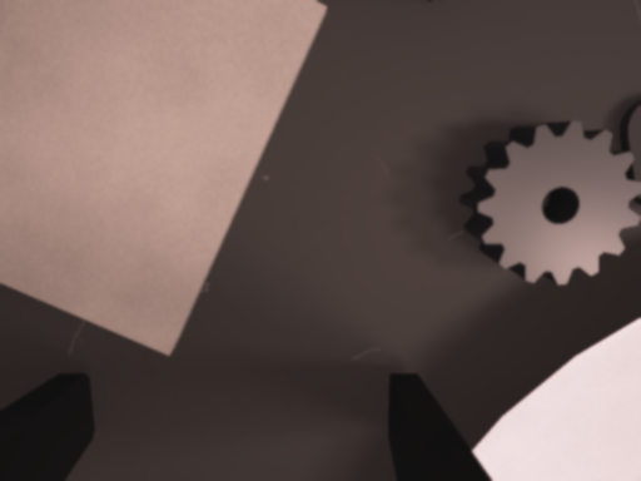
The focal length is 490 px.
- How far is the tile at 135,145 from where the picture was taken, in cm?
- 10.6 cm
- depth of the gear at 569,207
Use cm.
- 10.5 cm
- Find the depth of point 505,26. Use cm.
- 10.6 cm
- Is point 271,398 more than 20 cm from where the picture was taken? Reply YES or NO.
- NO
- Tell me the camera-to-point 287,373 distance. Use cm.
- 12.3 cm
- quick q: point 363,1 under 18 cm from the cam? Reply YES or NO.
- YES
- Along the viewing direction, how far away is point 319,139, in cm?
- 11.1 cm
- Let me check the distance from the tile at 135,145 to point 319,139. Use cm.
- 4.0 cm
